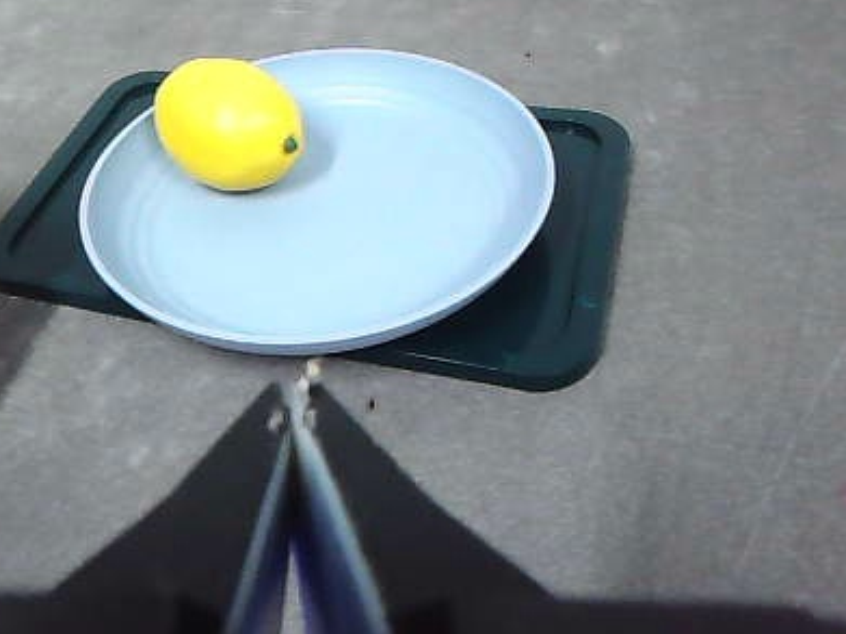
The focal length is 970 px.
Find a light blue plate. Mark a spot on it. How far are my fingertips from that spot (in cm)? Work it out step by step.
Where the fingertips would meet: pixel (302, 454), depth ≈ 12.3 cm
Light blue plate: pixel (418, 189), depth ≈ 42.4 cm
Forward = object depth − fingertip depth = 42.4 − 12.3 = 30.1 cm
Right of the fingertips ≈ 5.3 cm
Down from the fingertips ≈ -4.3 cm
Straight-line distance = √(forward² + right² + down²) = √(30.1² + 5.3² + (-4.3)²) = 30.9 cm
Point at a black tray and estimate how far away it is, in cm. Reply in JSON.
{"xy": [529, 332], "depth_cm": 36.3}
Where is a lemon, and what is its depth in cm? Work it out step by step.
Location: (226, 115)
Edges: (176, 71), (281, 176)
Size in pixels = √((281 − 176)² + (176 − 71)²) = 148 px
True size ≈ 6.5 cm
Distance from the camera = focal length × true size ÷ size in pixels = 970 × 6.5 ÷ 148 = 42.6 cm
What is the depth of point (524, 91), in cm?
48.4
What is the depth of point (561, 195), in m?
0.418
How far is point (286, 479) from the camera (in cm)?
10.7
